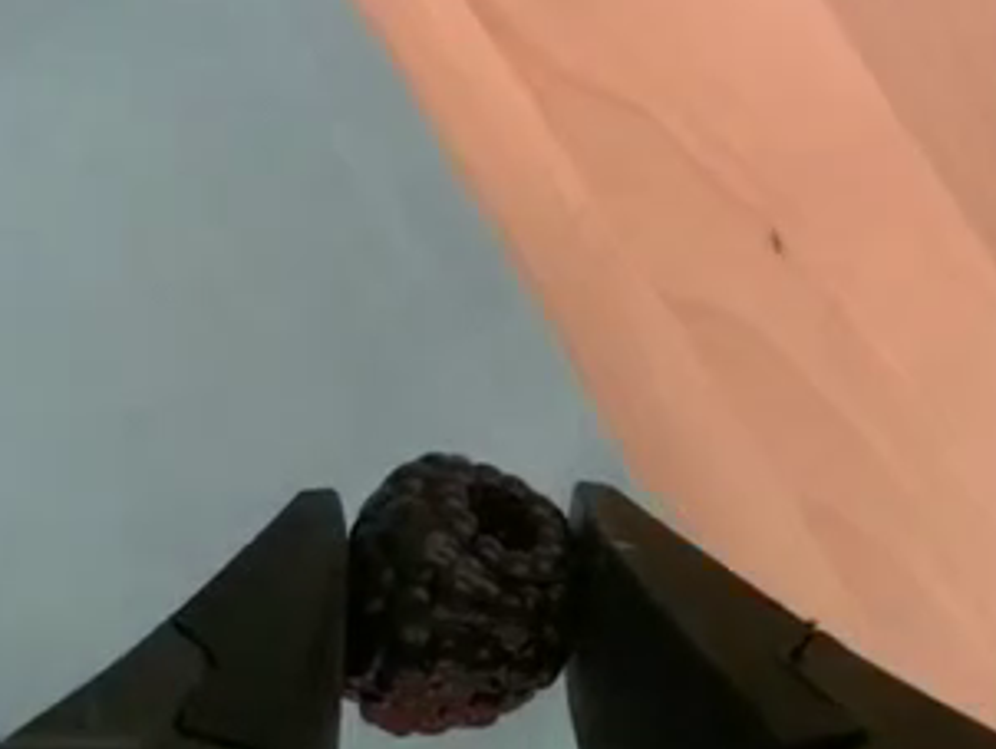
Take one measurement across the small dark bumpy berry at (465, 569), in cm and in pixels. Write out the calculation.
Actual size ~ 2.3 cm
Edge pixels: (460, 723), (469, 462)
Size in the image = sqrt((469 - 460)**2 + (723 - 462)**2) = 261 px
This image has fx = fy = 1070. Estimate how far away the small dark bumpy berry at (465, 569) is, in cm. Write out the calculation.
Depth = focal length * actual size / size in the image = 1070 * 2.3 / 261 = 9.4 cm
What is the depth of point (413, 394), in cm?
16.1
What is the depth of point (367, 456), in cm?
16.1
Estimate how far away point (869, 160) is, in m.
0.164
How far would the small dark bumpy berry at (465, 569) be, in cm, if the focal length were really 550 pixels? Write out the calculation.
Depth = focal length * actual size / size in the image = 550 * 2.3 / 261 = 4.8 cm
